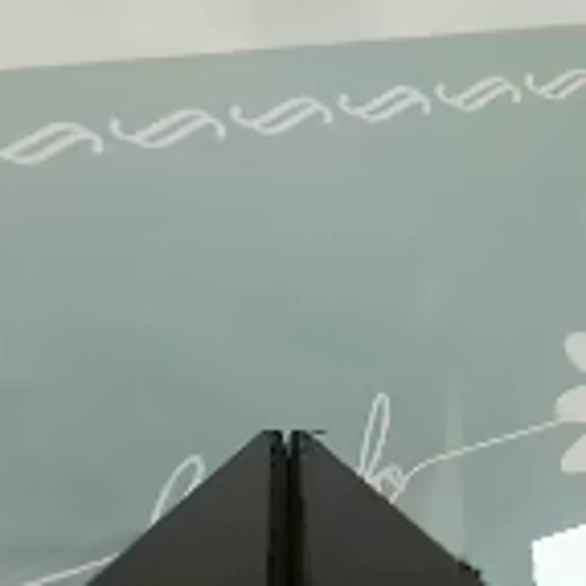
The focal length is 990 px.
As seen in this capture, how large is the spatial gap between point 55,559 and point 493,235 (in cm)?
16.9

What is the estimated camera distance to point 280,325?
291 millimetres

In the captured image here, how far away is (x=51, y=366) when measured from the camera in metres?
0.26

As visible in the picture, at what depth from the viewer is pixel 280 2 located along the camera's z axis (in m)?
0.28

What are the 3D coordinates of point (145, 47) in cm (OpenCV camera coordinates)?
(-3.9, -6.6, 26.5)

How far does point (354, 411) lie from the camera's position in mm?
305

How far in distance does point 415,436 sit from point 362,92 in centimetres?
11.0

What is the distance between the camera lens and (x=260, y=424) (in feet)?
0.95

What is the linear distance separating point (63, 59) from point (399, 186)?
108mm

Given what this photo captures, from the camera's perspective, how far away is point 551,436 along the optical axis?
0.34 m

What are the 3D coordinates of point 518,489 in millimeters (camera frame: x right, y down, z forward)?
(78, 68, 338)

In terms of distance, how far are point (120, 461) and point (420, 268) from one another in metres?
0.11

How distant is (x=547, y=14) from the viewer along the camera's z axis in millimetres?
323

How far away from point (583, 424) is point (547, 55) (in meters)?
0.13

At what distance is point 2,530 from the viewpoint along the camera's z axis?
26.0 cm

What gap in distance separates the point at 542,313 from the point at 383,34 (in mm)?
110

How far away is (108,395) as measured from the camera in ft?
0.88

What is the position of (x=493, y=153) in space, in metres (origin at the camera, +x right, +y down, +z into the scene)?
(0.065, -0.045, 0.320)
